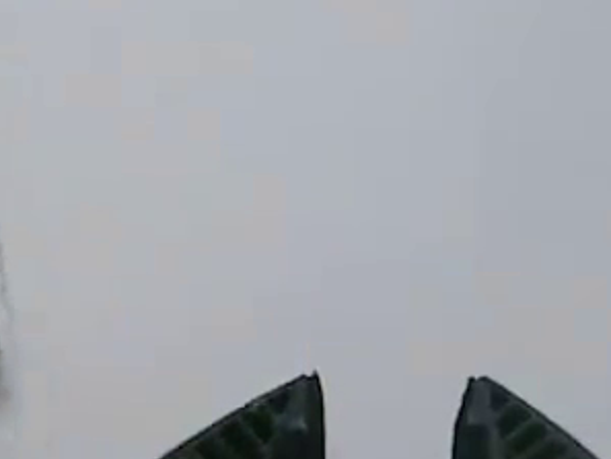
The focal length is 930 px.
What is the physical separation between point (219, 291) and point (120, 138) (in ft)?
0.354

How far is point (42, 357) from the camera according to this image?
59.2 centimetres

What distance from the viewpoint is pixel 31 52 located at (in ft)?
1.889

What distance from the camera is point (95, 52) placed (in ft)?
1.806

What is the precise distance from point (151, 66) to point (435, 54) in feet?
0.579

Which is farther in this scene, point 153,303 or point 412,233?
point 153,303

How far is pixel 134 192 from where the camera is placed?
545mm

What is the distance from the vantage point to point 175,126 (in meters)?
0.525

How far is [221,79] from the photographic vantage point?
0.506 meters

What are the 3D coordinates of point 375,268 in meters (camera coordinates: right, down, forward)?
(0.035, 0.020, 0.466)

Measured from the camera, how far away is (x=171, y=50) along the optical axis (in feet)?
1.710

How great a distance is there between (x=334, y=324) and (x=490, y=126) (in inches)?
5.29

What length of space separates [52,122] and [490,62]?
0.281 meters

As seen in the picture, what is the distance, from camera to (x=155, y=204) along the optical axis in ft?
1.765

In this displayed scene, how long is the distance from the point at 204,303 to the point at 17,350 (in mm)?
149

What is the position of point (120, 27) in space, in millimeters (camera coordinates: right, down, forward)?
(-104, -115, 539)

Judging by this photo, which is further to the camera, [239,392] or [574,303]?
[239,392]

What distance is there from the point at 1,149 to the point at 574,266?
14.45 inches

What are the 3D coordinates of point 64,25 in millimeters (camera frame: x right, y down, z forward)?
(-140, -120, 560)

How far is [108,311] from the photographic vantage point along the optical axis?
0.564 meters

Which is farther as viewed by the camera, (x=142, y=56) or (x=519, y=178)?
(x=142, y=56)
